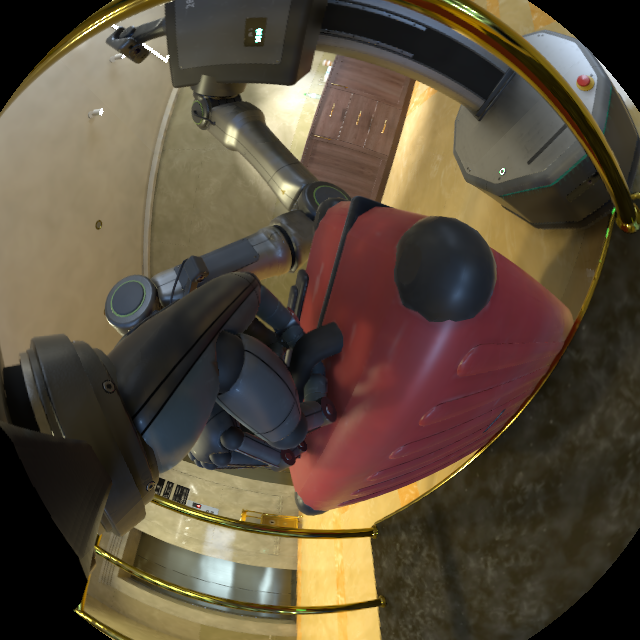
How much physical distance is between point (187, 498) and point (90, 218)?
142.31 inches

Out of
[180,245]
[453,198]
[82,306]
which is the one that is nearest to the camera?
[453,198]

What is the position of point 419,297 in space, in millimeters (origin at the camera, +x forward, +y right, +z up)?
(95, 44, 10)

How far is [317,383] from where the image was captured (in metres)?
0.165

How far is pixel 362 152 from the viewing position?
1788mm

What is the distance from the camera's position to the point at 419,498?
1.469ft

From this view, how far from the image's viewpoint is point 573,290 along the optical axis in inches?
12.06

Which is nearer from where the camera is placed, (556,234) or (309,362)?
(309,362)

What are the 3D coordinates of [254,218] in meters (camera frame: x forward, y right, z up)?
(2.562, -0.805, 1.248)

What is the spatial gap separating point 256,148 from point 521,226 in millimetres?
773

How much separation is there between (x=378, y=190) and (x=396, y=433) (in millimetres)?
2376

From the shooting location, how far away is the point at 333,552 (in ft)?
3.557

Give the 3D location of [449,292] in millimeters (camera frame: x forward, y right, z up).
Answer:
(85, 54, 11)

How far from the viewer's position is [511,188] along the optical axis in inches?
11.95

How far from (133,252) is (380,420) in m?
3.578

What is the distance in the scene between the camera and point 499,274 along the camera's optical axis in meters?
0.100

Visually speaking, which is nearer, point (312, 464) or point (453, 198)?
point (312, 464)

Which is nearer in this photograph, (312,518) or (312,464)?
(312,464)

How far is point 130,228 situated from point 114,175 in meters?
0.809

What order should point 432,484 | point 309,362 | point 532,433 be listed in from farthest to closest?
point 432,484, point 532,433, point 309,362

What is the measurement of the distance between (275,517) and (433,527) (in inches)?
107.35

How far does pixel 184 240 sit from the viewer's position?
103.50 inches

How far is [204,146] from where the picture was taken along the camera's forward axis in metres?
2.049
